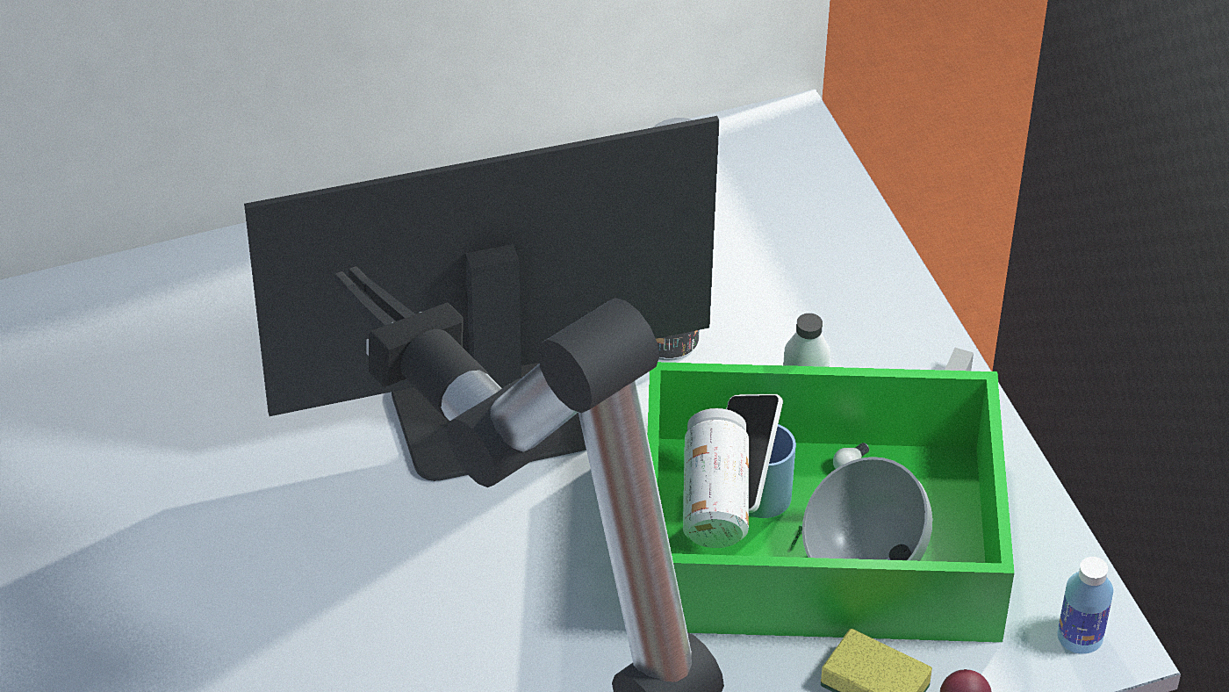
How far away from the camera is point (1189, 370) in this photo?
3.743 m

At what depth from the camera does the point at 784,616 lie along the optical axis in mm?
3150

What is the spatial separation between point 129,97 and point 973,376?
41.59 inches

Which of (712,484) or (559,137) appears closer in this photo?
(712,484)

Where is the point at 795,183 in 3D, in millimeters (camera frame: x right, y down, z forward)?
(234, -210, 3692)

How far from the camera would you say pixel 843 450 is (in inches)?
130.86

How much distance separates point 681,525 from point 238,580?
507 mm

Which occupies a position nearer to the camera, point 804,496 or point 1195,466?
point 804,496

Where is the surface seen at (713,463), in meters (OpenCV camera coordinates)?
(0.109, 0.129, 3.147)

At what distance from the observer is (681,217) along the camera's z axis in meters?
3.252

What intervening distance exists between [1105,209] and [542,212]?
1013 mm

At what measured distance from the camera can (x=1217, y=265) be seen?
3.596 m

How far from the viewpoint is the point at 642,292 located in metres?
3.321

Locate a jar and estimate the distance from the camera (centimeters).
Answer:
(715, 479), 313.4 centimeters

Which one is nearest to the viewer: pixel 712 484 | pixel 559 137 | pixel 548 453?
pixel 712 484

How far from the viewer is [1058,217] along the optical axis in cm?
403.0

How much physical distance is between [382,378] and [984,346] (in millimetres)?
1930

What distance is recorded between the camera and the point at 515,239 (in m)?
3.202

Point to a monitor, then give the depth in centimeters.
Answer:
(485, 262), 318.3 centimeters
